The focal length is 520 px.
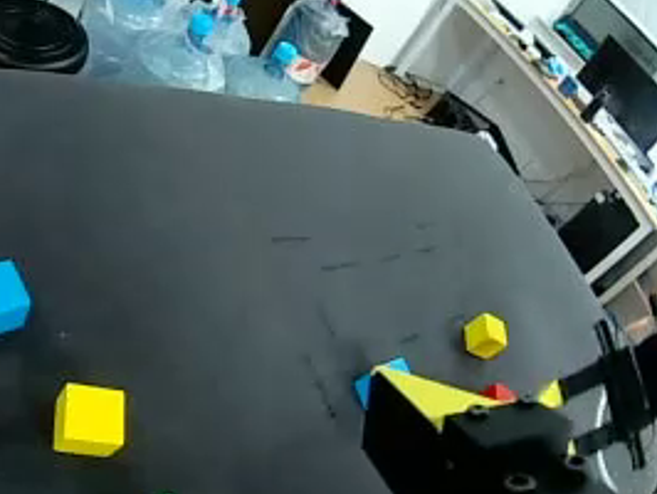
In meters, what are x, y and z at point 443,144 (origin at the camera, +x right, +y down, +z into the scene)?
(0.188, -0.156, 0.809)

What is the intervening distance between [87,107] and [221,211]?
0.474 ft

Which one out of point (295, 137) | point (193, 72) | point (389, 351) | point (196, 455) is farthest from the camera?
point (193, 72)

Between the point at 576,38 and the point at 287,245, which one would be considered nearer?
the point at 287,245

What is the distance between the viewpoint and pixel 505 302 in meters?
0.619

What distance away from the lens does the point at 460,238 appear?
25.33 inches

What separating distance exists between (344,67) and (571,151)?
1.699 meters

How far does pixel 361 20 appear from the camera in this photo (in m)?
2.203

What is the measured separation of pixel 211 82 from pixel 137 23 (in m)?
0.277

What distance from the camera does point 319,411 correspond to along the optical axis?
356 millimetres

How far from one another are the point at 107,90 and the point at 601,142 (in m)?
2.577

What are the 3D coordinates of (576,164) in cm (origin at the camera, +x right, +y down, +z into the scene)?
(164.7, -46.4, 308.8)

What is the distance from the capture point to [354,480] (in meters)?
0.338

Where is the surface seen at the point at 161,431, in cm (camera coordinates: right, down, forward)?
(-9.0, 10.8, 27.6)

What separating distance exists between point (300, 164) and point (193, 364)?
0.877 ft

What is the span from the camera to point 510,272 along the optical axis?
67.6cm

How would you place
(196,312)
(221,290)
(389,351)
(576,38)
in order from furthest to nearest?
(576,38) → (389,351) → (221,290) → (196,312)

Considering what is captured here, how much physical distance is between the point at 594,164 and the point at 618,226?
0.845 m

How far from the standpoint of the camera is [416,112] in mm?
3051

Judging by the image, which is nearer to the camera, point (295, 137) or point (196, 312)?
point (196, 312)

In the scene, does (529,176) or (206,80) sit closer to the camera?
(206,80)

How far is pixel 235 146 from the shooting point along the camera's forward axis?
478mm

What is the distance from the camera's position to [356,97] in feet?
8.647
